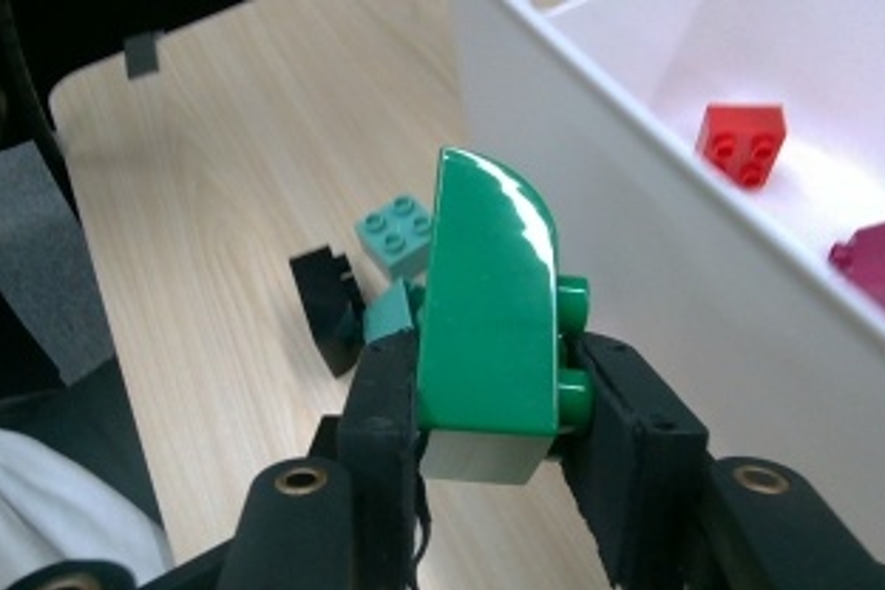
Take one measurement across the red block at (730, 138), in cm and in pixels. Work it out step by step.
Physical size ≈ 3.3 cm
Endpoints: (703, 131), (779, 152)
Size in pixels = √((779 − 703)² + (152 − 131)²) = 79 px
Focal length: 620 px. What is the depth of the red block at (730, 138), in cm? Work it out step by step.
Depth = focal length × physical size ÷ size in pixels = 620 × 3.3 ÷ 79 = 25.9 cm
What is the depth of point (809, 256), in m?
0.103
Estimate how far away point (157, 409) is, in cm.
27.5
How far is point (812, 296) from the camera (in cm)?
10.5
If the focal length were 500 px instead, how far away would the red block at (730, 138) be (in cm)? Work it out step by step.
Depth = focal length × physical size ÷ size in pixels = 500 × 3.3 ÷ 79 = 20.9 cm
